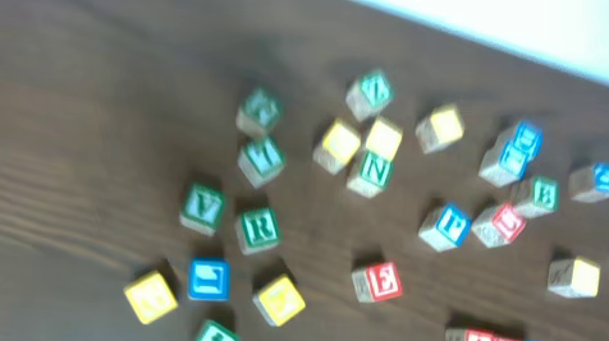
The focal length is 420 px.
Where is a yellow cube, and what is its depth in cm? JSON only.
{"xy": [278, 299], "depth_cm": 34.3}
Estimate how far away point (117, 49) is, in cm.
39.5
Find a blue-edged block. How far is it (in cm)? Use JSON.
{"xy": [207, 268], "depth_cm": 33.6}
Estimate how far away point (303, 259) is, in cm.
38.7
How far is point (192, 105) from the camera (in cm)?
39.8
